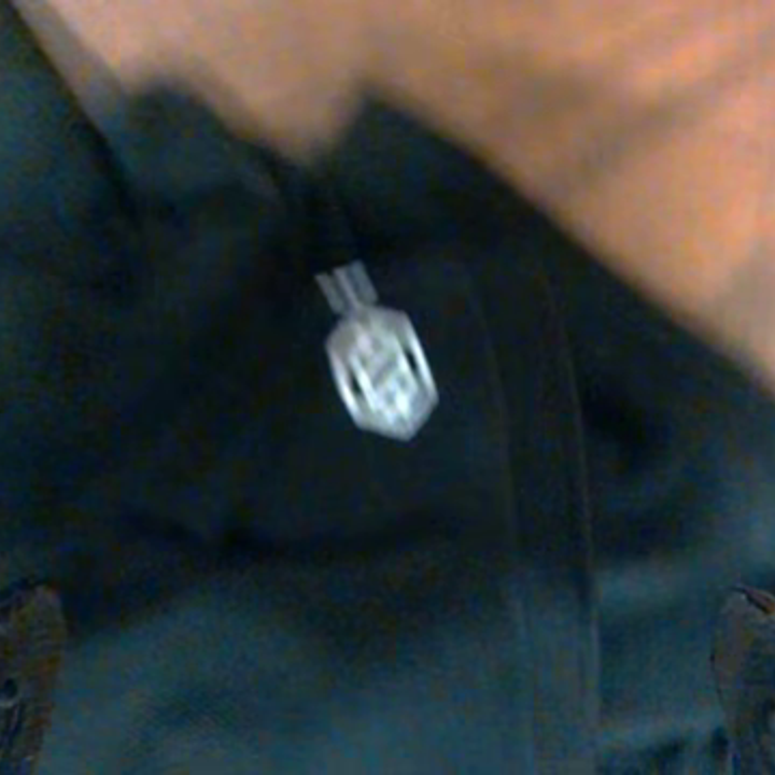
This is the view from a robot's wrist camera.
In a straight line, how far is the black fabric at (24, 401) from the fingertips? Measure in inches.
~3.4 inches.
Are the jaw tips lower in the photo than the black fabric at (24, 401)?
Yes.
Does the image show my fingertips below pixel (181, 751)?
No.
